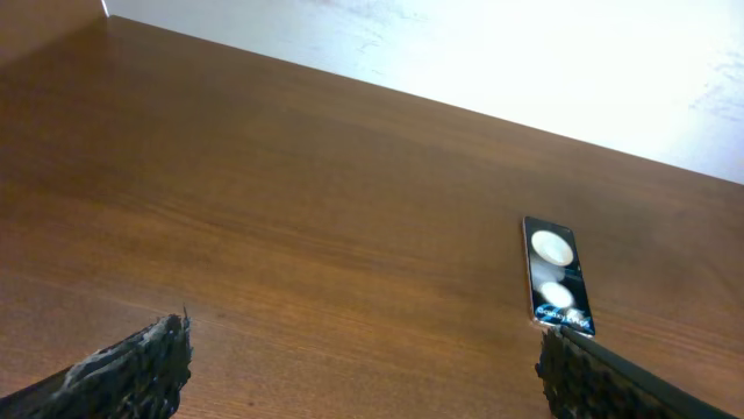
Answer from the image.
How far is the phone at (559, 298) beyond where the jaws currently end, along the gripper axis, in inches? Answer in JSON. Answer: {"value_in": 11}
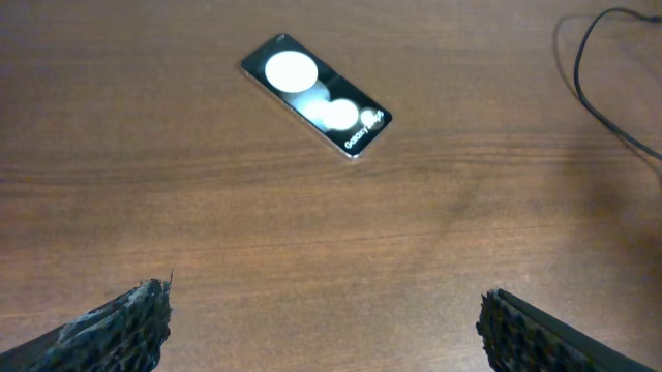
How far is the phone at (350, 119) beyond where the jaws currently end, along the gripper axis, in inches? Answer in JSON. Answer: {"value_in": 11}
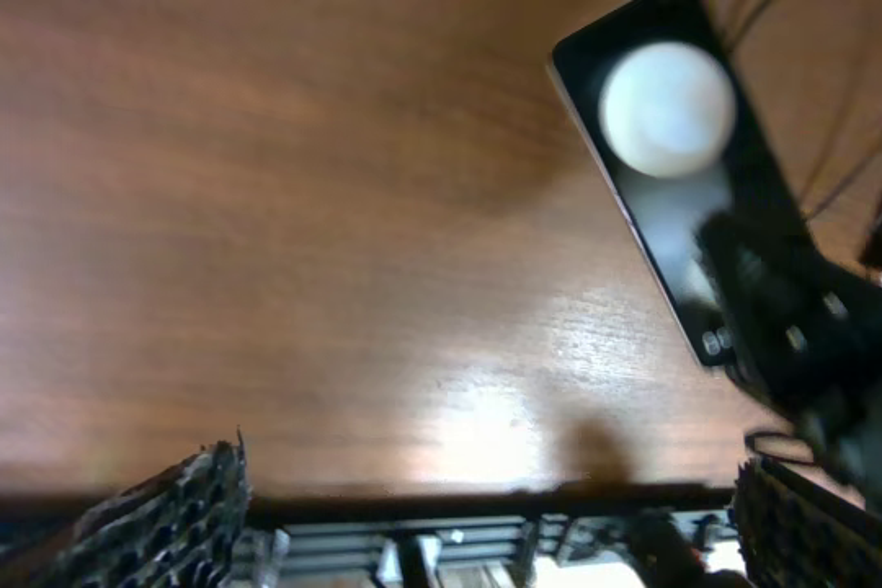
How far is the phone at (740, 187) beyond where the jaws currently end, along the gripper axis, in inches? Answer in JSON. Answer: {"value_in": 6}
